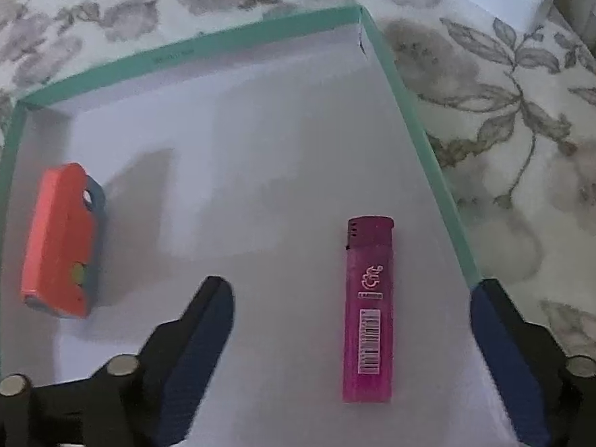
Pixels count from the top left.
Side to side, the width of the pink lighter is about two centimetres.
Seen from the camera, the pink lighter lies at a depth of sixteen centimetres.
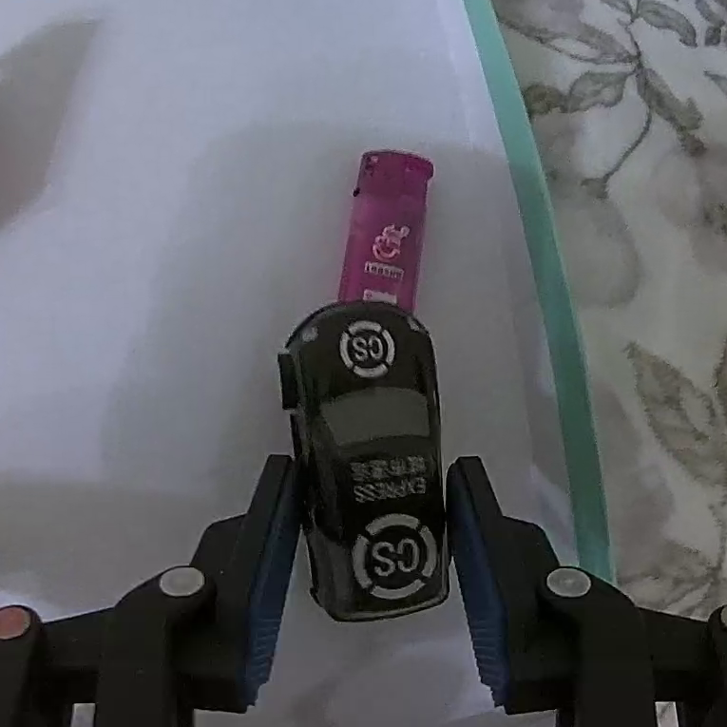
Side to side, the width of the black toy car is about three centimetres.
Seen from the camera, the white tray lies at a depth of seventeen centimetres.
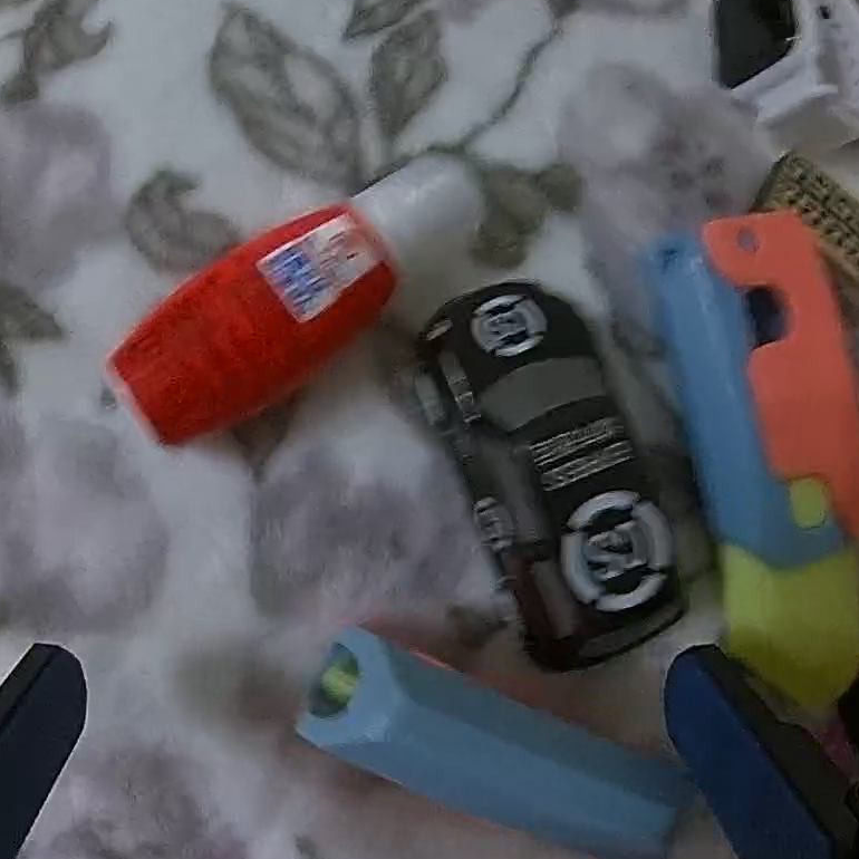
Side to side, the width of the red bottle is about two centimetres.
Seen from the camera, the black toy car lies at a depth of ten centimetres.
